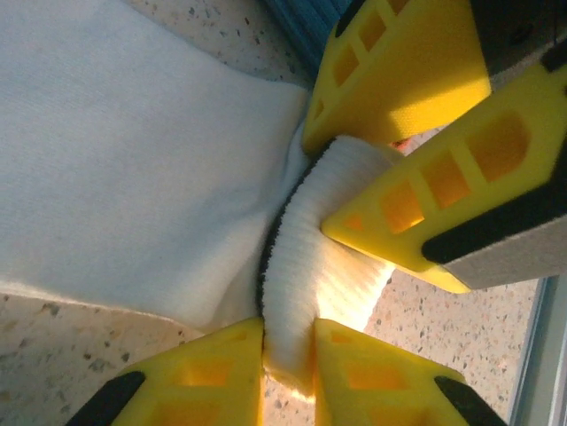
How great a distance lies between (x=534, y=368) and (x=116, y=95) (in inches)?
10.70

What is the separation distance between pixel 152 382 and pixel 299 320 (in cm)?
3.9

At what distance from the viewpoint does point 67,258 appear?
8.4cm

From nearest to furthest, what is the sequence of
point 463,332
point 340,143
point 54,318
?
point 54,318, point 340,143, point 463,332

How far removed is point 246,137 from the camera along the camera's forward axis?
0.115 meters

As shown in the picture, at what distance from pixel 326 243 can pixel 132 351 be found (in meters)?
0.058

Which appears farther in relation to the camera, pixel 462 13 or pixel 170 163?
pixel 170 163

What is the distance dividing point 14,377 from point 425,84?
0.409ft

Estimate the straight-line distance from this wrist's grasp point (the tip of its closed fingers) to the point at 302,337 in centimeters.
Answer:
0.7

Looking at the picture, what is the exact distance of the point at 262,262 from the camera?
0.104 meters

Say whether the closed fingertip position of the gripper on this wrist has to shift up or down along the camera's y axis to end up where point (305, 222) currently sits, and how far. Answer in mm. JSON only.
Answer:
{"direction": "up", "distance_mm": 31}

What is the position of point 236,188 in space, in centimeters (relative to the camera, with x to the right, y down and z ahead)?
(-1.5, -0.8, 11.0)

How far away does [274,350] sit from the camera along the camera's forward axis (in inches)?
3.40

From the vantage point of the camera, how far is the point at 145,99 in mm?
99

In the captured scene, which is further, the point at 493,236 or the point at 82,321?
the point at 82,321

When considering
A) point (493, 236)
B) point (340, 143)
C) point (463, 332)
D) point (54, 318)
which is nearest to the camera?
point (493, 236)

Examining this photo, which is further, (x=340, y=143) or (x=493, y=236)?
(x=340, y=143)

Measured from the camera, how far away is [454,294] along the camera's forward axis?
0.540 feet

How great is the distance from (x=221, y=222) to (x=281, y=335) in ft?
0.123

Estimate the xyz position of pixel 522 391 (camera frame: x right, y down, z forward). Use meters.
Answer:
(0.149, 0.112, 0.213)

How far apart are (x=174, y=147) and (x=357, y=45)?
0.059 metres

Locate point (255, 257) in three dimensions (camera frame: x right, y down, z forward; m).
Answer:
(-0.008, 0.014, 0.105)

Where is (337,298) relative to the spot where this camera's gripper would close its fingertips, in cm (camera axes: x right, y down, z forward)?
(1.4, -1.0, 0.4)

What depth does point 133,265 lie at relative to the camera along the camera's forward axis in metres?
0.091

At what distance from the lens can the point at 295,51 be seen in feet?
0.433

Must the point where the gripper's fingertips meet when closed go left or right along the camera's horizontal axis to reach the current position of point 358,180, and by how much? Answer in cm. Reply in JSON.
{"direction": "right", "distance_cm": 2.0}

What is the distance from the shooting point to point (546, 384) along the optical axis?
211 mm
